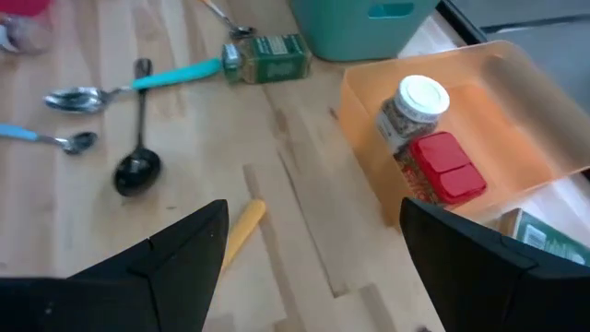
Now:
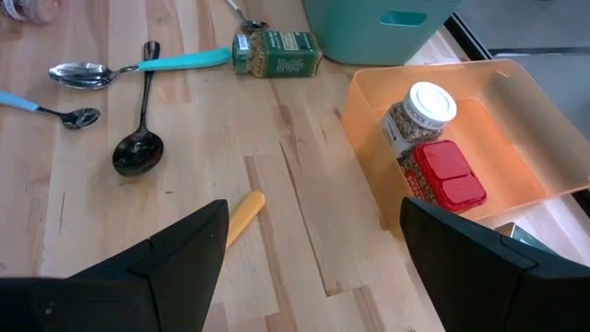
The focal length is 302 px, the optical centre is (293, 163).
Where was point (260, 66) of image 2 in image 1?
[251, 73]
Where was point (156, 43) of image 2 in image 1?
[147, 60]
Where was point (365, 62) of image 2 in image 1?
[357, 57]
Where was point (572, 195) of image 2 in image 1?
[582, 173]
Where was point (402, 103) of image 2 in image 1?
[393, 99]
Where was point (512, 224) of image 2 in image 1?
[518, 210]
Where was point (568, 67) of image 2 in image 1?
[575, 36]
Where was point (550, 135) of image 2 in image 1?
[553, 114]
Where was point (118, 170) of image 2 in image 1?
[119, 191]
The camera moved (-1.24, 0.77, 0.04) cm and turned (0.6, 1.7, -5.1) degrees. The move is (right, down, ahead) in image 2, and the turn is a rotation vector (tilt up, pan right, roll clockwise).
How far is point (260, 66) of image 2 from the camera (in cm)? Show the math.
In image 1: (251, 73)
Lens distortion: small
With the camera's turn undone = (251, 73) rotated by (-0.6, -1.7, 5.1) degrees = (250, 72)
Disparity in x = 250 - 260 = -10 px
Pixels from centre = 250 - 293 = -43 px
Depth = (focal length * move right - pixels from centre * move ahead) / disparity = (302 * (-1.24) - (-43) * 0.04) / (-10) = (-374.48 - (-1.72)) / (-10) = -372.76 / (-10) = 37.3 cm
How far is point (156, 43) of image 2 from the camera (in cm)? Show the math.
In image 1: (147, 60)
Lens distortion: small
With the camera's turn undone = (147, 60) rotated by (-0.6, -1.7, 5.1) degrees = (146, 49)
Disparity in x = 146 - 156 = -10 px
Pixels from centre = 146 - 293 = -147 px
Depth = (focal length * move right - pixels from centre * move ahead) / disparity = (302 * (-1.24) - (-147) * 0.04) / (-10) = (-374.48 - (-5.88)) / (-10) = -368.6 / (-10) = 36.9 cm
